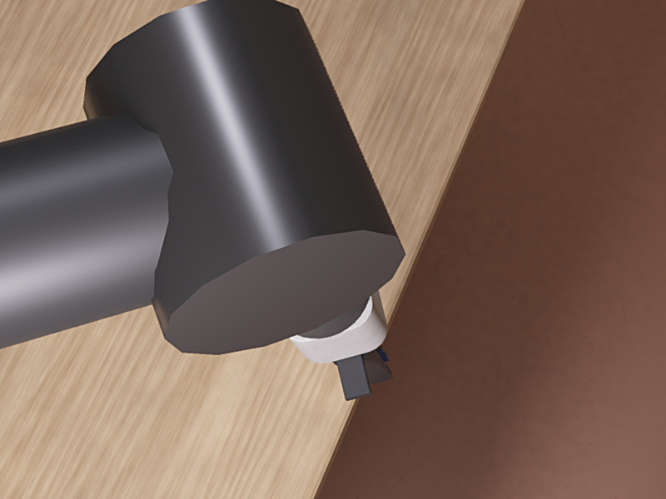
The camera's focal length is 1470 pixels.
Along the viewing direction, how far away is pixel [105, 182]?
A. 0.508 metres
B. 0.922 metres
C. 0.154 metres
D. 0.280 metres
A.

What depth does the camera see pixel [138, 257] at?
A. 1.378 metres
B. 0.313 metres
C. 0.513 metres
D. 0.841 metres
C.

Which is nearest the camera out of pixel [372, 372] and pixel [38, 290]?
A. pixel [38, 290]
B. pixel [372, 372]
A.

